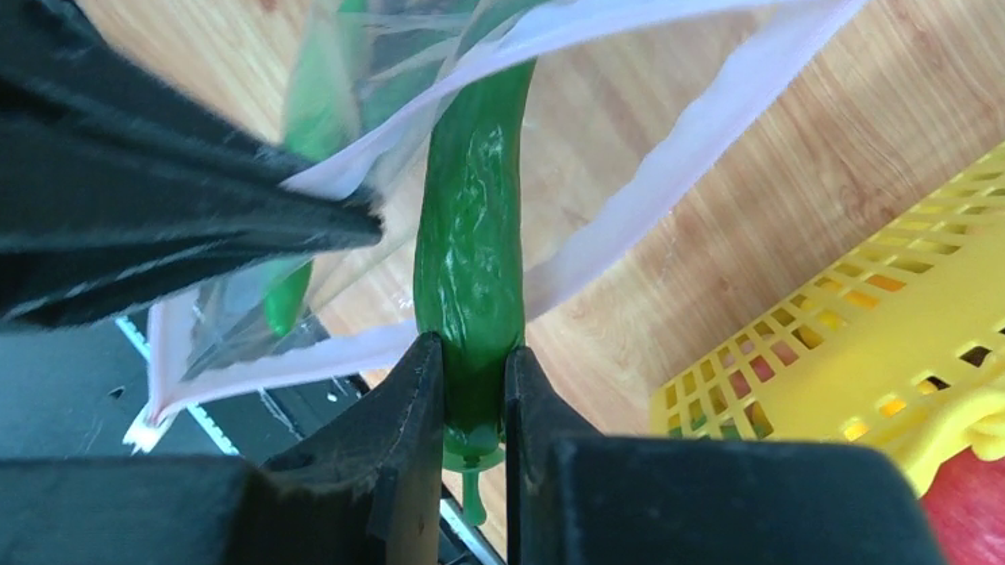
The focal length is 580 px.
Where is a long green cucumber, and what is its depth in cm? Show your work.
Location: (474, 256)
Edges: (412, 288), (521, 293)
Size in the image = sqrt((521 - 412)^2 + (293 - 288)^2) = 109 px
Actual size ≈ 2.7 cm
Depth = focal length * actual size / size in the image = 580 * 2.7 / 109 = 14.4 cm
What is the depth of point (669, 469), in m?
0.033
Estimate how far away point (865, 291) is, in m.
0.312
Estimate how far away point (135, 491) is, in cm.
3.3
